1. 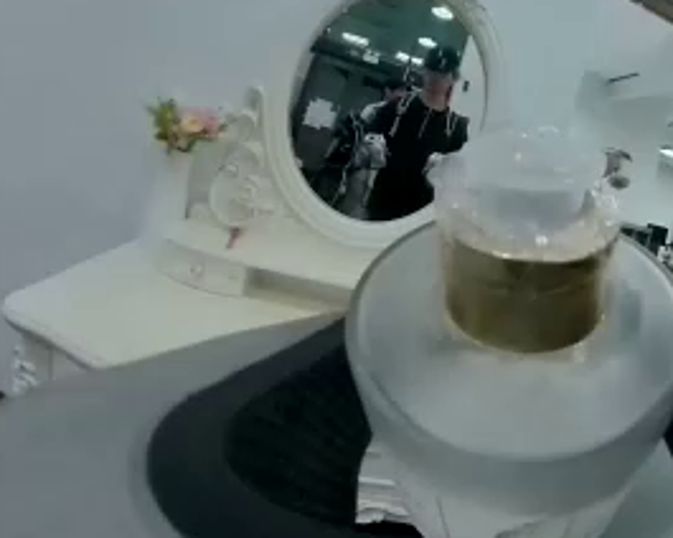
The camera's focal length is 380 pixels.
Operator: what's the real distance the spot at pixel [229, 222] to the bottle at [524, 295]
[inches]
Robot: 35.8 inches
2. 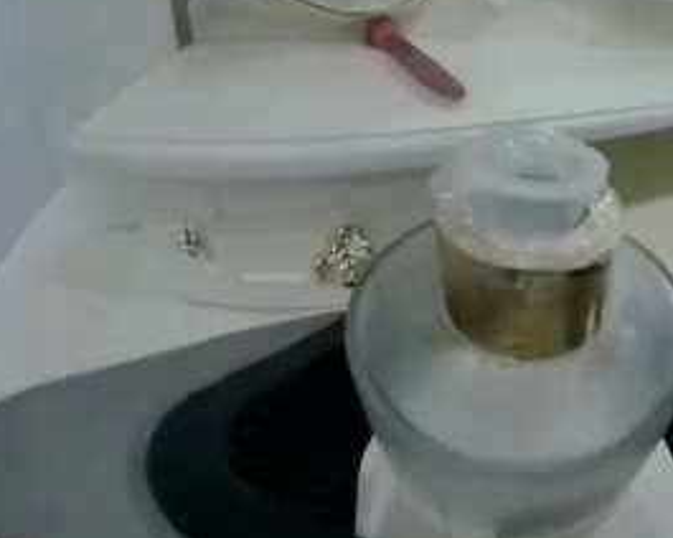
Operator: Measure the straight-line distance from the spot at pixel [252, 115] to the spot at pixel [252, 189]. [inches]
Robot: 1.1 inches
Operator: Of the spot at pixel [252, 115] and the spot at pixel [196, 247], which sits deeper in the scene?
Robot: the spot at pixel [196, 247]
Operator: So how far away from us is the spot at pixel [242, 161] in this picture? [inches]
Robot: 5.1 inches
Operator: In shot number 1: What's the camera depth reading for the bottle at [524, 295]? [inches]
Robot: 2.9 inches
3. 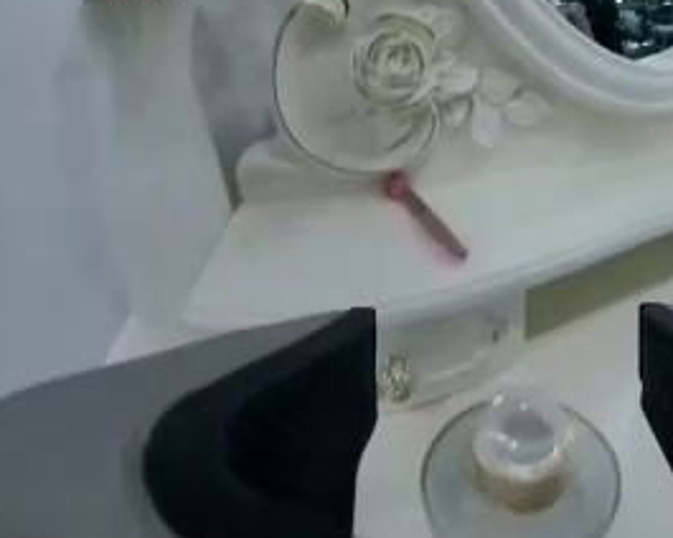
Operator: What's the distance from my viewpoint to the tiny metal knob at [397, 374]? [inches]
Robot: 8.6 inches
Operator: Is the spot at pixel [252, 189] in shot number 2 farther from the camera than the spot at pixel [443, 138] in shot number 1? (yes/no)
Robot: no
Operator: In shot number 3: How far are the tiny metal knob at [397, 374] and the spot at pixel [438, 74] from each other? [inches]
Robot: 7.9 inches
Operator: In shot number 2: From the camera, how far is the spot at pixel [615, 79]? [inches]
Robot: 6.0 inches
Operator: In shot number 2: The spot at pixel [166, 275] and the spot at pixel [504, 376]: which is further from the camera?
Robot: the spot at pixel [166, 275]
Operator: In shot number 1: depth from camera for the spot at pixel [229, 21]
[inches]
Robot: 31.7 inches
